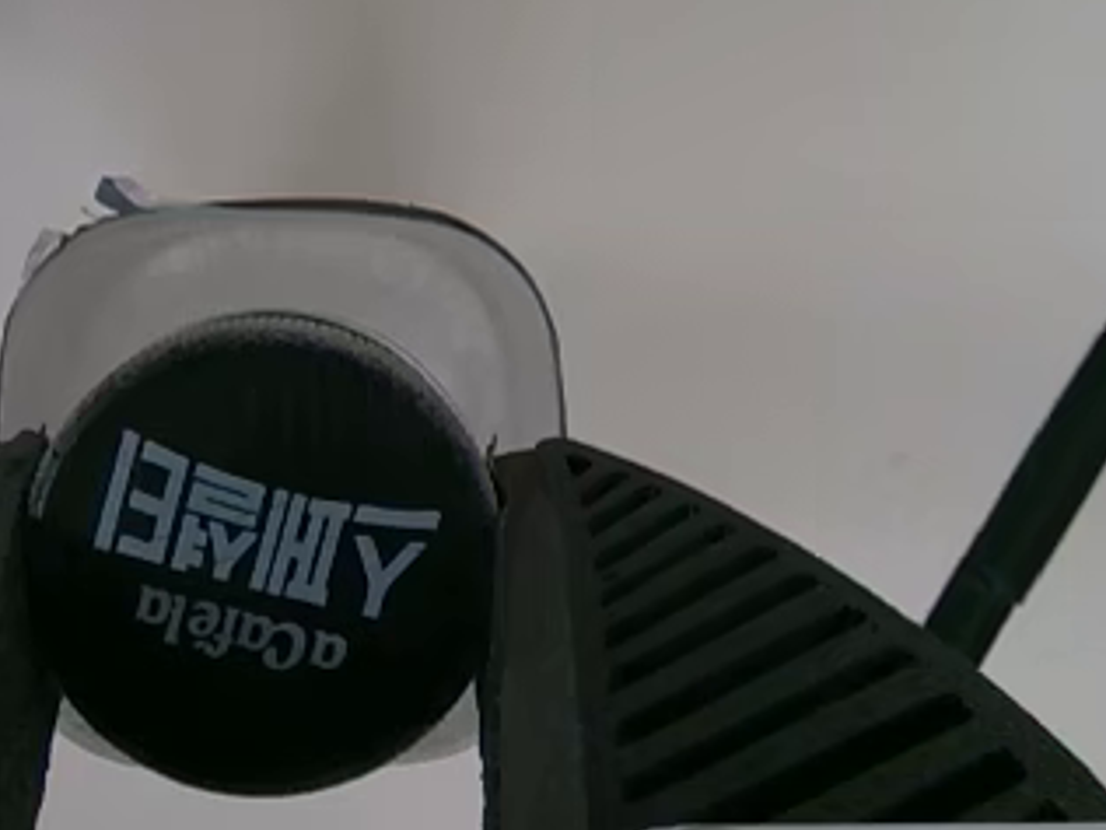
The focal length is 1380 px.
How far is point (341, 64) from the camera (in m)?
0.34
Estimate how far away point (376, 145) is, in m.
0.34
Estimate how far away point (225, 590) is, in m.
0.11
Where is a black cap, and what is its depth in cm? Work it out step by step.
Location: (264, 527)
Endpoints: (262, 316), (262, 793)
Span in pixels = 793 - 316 = 477 px
Physical span ≈ 3.8 cm
Depth = focal length · physical span / span in pixels = 1380 · 3.8 / 477 = 11.0 cm
